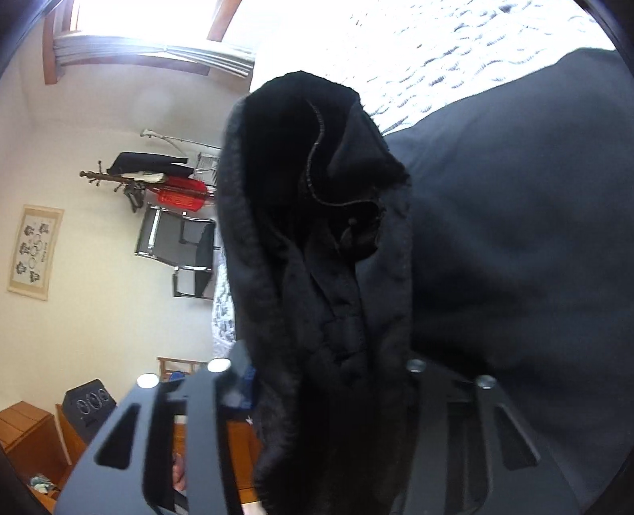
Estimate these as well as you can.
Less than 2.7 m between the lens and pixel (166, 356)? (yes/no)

Yes.

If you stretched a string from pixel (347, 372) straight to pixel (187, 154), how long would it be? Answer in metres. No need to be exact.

About 2.8 m.

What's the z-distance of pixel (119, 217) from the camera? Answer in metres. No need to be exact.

About 1.7 m.

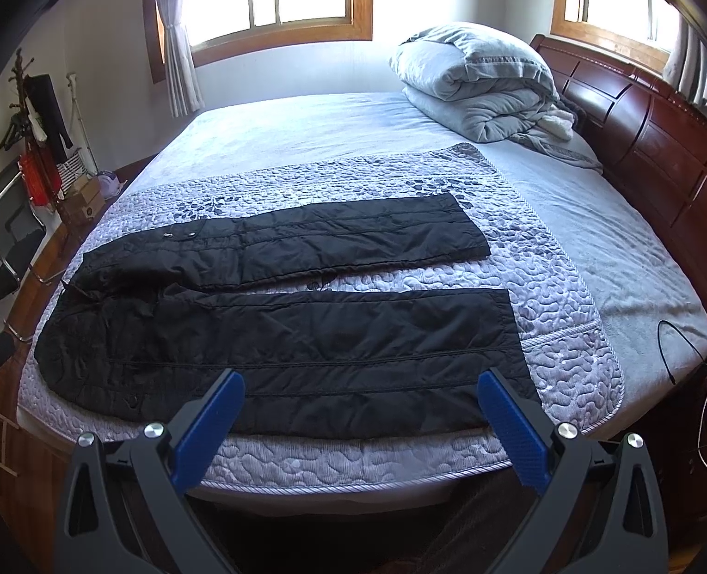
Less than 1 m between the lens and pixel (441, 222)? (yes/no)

Yes.

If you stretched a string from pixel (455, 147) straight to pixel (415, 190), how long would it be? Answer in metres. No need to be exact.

About 0.3 m.

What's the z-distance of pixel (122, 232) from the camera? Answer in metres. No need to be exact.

About 0.6 m.

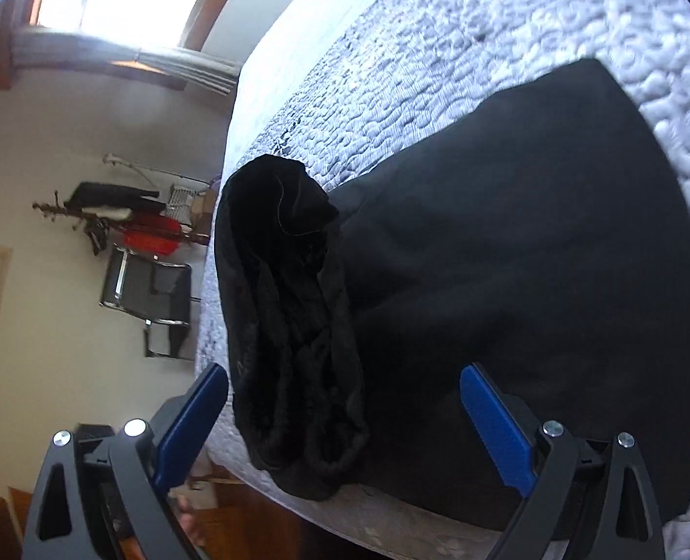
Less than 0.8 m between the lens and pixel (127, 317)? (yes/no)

No.

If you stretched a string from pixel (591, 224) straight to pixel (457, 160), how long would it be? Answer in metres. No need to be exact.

About 0.1 m.

